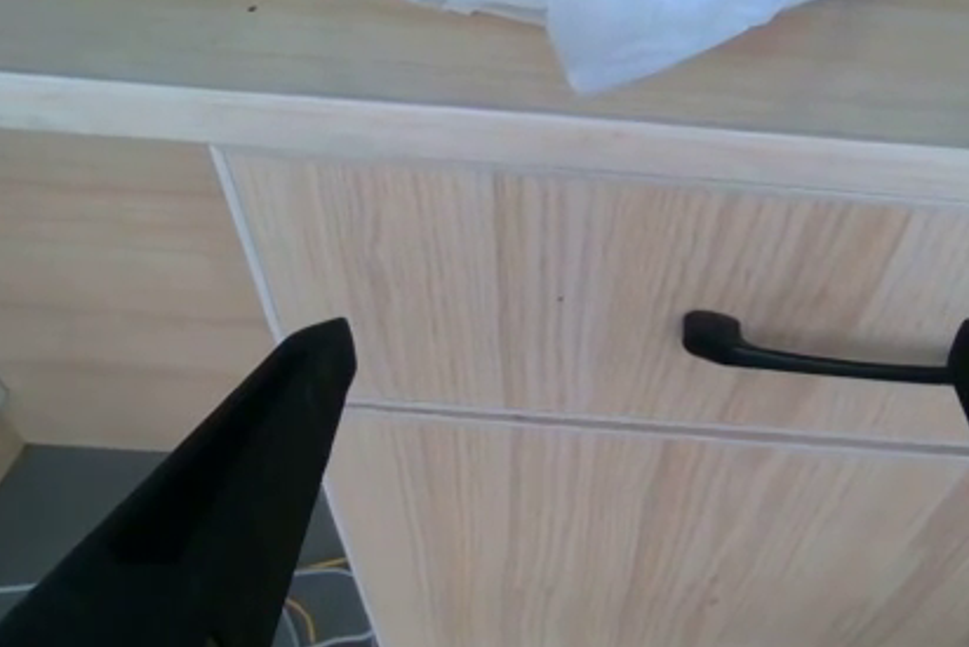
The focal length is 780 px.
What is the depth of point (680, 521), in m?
0.405
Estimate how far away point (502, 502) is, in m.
0.398
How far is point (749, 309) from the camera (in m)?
0.300
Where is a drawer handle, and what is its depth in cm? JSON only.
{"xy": [814, 356], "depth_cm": 31.6}
